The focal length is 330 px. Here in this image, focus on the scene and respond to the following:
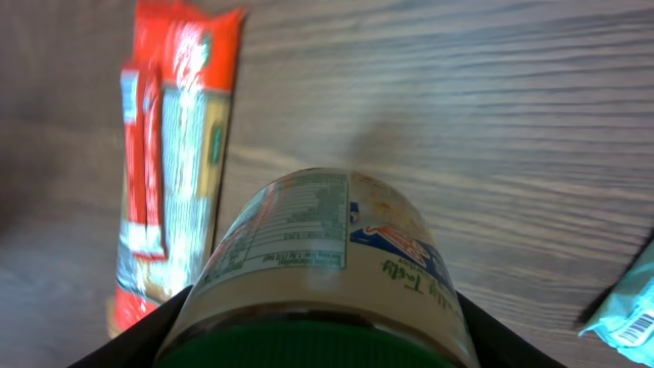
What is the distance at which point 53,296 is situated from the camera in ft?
1.144

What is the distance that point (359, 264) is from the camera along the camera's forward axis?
6.6cm

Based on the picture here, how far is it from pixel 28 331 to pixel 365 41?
0.465 m

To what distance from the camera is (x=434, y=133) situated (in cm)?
24.7

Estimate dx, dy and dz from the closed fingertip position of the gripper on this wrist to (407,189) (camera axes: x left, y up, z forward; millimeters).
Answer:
(-65, 29, 162)

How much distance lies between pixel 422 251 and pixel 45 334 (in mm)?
457

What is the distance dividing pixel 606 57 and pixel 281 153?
23.7cm

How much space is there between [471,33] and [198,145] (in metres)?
0.216

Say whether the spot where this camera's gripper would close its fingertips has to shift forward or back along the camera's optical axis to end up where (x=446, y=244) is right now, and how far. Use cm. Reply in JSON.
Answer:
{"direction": "forward", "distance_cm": 16.2}

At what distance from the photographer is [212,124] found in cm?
25.5

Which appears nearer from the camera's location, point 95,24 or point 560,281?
point 560,281

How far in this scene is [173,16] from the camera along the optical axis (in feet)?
0.811

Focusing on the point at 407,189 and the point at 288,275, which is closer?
the point at 288,275

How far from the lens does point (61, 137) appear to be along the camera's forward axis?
0.314m

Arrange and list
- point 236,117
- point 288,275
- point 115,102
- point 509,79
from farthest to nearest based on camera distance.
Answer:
point 115,102 > point 236,117 > point 509,79 > point 288,275

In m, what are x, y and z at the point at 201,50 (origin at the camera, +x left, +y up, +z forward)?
(0.089, 0.095, 0.239)

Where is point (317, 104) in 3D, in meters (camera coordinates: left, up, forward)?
(0.005, 0.061, 0.261)

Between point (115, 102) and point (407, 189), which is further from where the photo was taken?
point (115, 102)

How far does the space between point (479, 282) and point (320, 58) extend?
0.698 feet

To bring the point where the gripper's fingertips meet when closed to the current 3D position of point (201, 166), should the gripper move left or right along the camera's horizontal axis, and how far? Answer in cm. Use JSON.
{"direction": "left", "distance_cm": 9.5}

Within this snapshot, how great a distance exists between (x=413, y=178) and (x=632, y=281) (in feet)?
0.535

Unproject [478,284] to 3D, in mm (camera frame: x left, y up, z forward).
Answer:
(-120, -80, 256)

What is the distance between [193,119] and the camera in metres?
0.248

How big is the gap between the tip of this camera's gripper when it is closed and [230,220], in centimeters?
21.3

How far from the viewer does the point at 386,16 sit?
241 mm

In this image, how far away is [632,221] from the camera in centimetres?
22.9

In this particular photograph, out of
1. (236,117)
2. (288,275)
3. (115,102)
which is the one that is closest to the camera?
(288,275)
